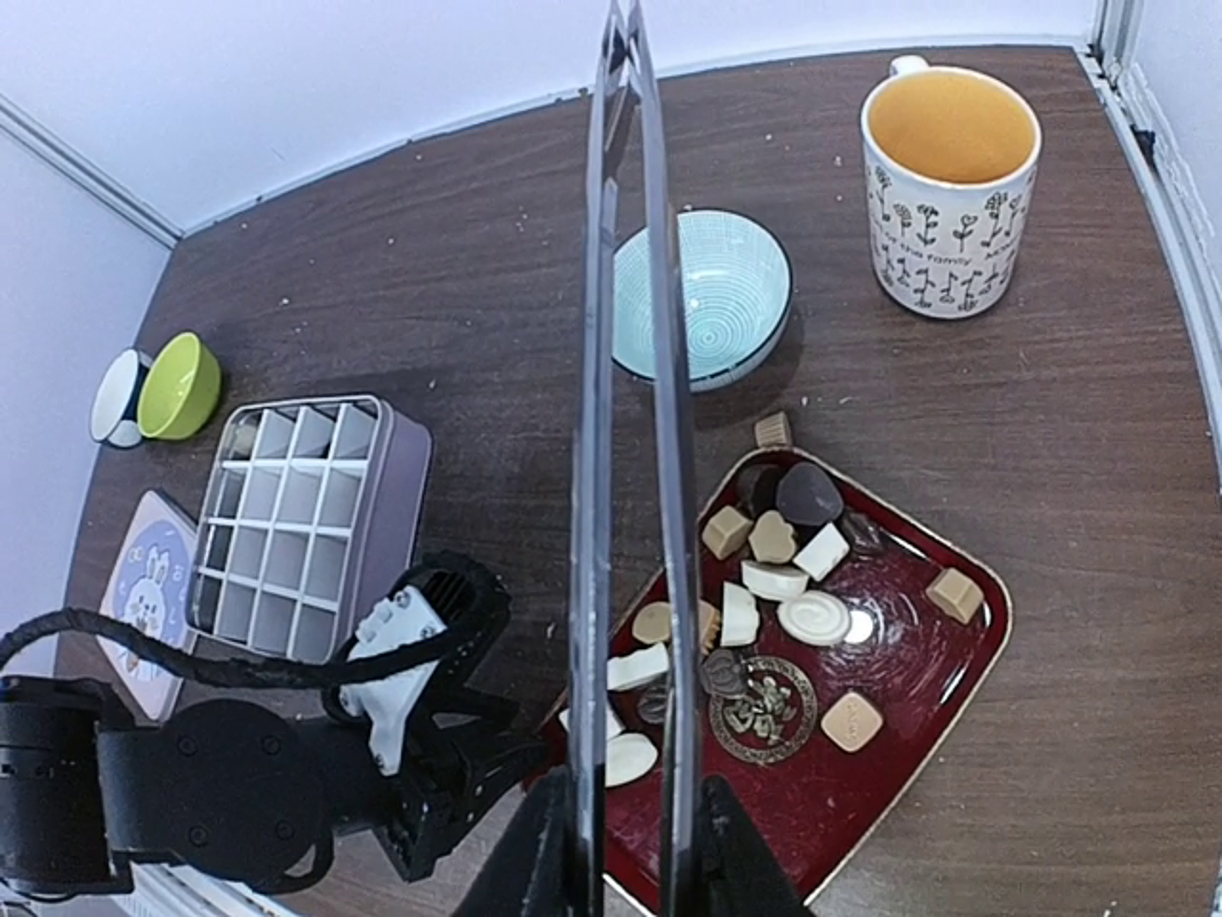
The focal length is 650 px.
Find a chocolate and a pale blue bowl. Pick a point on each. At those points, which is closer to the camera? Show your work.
Chocolate: at (808, 497), depth ≈ 31.6 cm
Pale blue bowl: at (736, 268), depth ≈ 36.0 cm
Compare the depths: 31.6 < 36.0
Answer: chocolate
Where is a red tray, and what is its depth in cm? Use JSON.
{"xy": [816, 803], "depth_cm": 28.1}
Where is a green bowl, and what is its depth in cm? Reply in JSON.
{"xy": [184, 415], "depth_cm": 52.0}
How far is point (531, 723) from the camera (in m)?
0.350
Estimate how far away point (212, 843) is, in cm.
13.8
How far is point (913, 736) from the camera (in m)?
0.275
